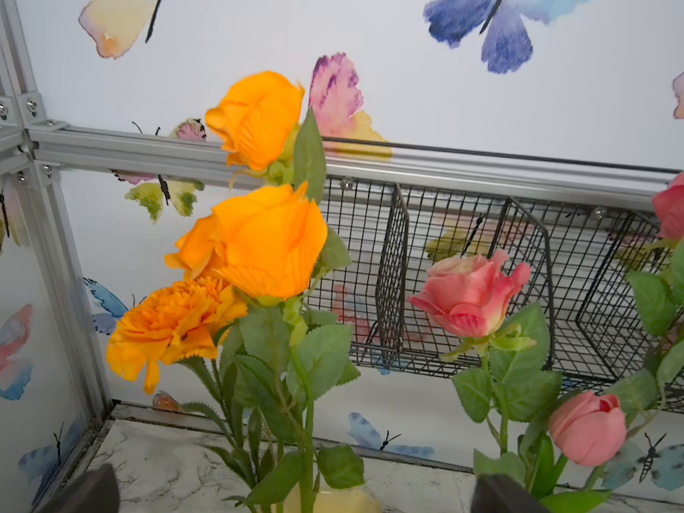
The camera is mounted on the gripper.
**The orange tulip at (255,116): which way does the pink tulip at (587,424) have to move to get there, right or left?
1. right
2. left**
2

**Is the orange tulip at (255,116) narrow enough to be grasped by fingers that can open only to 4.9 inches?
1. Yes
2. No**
1

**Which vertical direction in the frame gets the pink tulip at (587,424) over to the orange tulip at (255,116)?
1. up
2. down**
1

